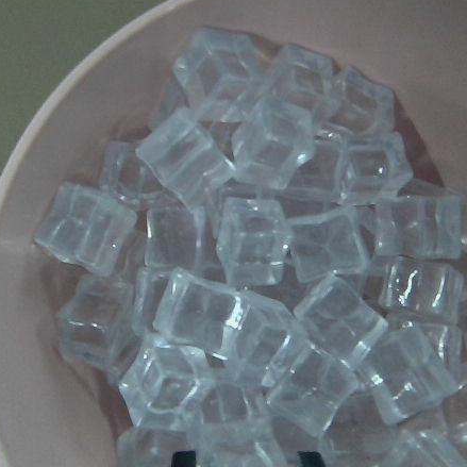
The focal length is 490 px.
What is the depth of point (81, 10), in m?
0.248
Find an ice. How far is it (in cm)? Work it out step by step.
Position in the image: (265, 276)
Edges: (251, 286), (256, 198)
Apparent span = sqrt((256 - 251)^2 + (286 - 198)^2) = 88 px
Real span ≈ 3.0 cm
Distance = focal length * real span / apparent span = 490 * 3.0 / 88 = 16.7 cm
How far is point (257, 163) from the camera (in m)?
0.165
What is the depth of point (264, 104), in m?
0.164
